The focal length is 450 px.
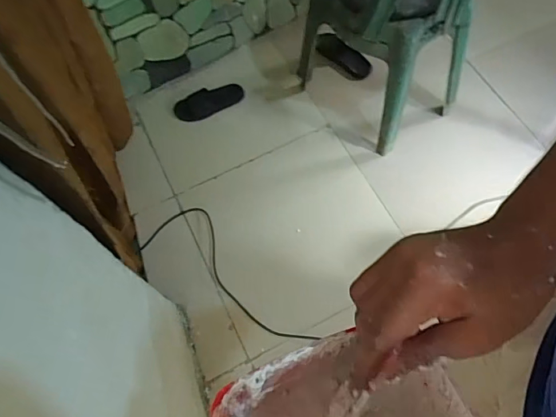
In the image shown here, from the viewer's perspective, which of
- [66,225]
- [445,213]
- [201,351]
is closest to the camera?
[66,225]

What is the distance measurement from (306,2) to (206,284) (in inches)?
44.56

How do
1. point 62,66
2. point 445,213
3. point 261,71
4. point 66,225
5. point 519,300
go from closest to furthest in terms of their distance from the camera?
point 519,300 → point 66,225 → point 62,66 → point 445,213 → point 261,71

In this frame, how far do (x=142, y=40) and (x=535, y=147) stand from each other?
1.41m

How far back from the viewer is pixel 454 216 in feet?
4.96

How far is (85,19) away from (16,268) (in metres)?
0.79

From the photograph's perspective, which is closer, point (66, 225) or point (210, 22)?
point (66, 225)

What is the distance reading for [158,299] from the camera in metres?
1.09

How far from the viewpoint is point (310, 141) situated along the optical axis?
5.236ft

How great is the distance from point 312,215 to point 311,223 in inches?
1.18

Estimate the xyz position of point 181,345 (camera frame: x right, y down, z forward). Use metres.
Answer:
(-0.266, 0.377, 1.231)

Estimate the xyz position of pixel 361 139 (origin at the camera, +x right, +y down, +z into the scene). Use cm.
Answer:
(29.7, -24.7, 159.5)

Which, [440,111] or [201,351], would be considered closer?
[201,351]

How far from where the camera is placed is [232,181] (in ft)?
5.00

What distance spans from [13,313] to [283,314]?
34.88 inches

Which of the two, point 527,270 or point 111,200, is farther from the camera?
point 111,200

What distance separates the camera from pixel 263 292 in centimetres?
139.2

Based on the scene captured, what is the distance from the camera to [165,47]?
60.08 inches

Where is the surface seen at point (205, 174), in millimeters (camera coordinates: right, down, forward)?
(-254, -118, 1569)

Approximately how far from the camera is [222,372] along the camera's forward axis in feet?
4.29

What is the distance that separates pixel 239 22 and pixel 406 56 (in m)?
0.65

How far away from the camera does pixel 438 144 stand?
5.209 ft

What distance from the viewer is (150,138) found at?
1612 millimetres
